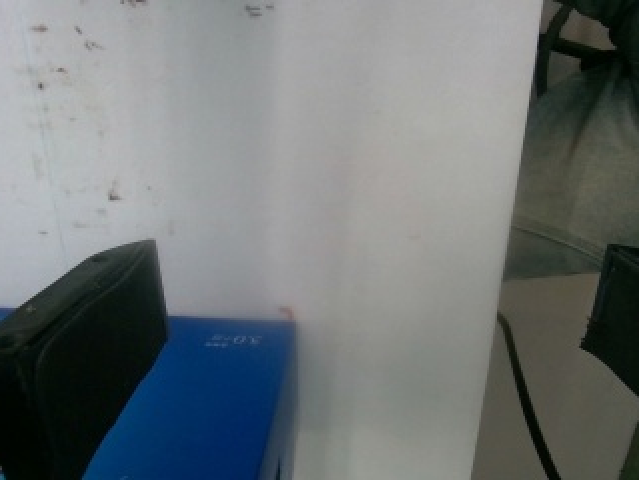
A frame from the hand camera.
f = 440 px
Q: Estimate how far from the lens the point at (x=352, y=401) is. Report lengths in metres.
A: 0.321m
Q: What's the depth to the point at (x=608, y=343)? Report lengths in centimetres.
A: 8.5cm
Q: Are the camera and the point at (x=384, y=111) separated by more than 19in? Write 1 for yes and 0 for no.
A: 0
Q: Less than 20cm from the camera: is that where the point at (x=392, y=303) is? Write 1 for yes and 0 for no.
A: 0
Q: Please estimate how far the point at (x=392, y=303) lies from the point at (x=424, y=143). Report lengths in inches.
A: 4.3in
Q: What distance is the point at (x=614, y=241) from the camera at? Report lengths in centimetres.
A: 38.1cm
